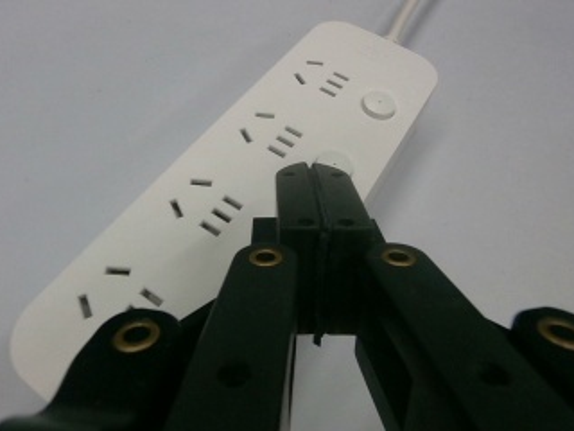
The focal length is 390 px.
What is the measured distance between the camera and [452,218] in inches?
7.34

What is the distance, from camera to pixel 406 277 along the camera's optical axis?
0.07 m

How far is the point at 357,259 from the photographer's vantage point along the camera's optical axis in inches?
3.20

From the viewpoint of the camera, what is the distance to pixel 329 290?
0.08 metres

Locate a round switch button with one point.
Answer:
(336, 158)

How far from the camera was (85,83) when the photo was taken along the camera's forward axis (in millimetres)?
210

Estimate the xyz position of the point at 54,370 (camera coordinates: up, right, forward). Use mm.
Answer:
(-43, -64, 106)

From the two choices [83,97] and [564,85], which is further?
[564,85]

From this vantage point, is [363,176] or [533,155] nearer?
[363,176]

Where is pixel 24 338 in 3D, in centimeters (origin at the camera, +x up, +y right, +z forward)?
(-3.5, -7.5, 10.9)

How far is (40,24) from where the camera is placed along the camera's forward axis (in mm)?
234

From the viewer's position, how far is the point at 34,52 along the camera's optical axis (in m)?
0.22

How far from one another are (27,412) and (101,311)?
0.159 feet

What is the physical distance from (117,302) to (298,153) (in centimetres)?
8.6

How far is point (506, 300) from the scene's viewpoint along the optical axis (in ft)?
0.55

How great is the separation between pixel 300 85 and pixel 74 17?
0.543 ft

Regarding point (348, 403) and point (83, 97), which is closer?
point (348, 403)

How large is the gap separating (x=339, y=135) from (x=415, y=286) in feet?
0.35
